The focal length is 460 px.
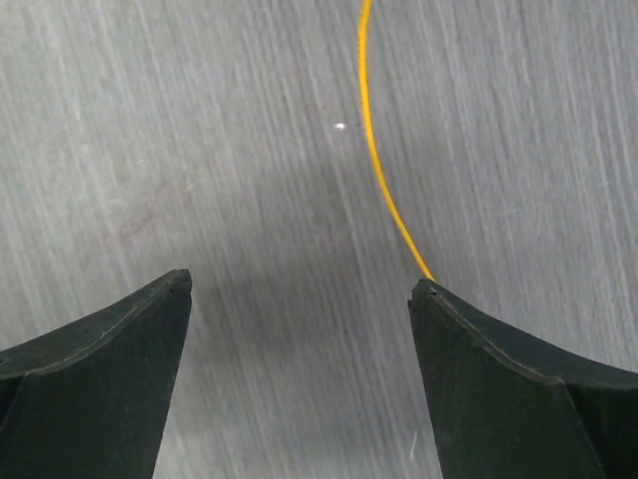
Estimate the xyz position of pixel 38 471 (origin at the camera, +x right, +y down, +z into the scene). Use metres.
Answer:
(-0.043, 0.036, 0.069)

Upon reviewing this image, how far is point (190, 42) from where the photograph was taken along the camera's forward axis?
15.7 centimetres

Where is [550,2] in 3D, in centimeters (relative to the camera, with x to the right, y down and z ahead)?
(9.0, -9.2, 17.6)

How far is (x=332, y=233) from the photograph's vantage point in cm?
17.2

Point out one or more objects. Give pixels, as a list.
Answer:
- yellow wire [365,93]

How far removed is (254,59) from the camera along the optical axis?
0.529ft

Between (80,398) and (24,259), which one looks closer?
(80,398)

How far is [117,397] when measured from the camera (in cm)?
9.5

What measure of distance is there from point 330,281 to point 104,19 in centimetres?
12.3

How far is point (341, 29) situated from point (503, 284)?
11.8 centimetres

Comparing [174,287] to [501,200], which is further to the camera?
[501,200]

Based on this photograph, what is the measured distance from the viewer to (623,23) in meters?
0.18

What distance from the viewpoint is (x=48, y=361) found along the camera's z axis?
0.250ft

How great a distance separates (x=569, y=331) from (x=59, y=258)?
0.20 metres

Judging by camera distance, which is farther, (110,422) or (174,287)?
(174,287)

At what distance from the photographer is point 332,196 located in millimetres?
171

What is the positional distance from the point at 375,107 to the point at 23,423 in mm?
145

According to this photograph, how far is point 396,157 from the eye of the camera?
0.17 metres
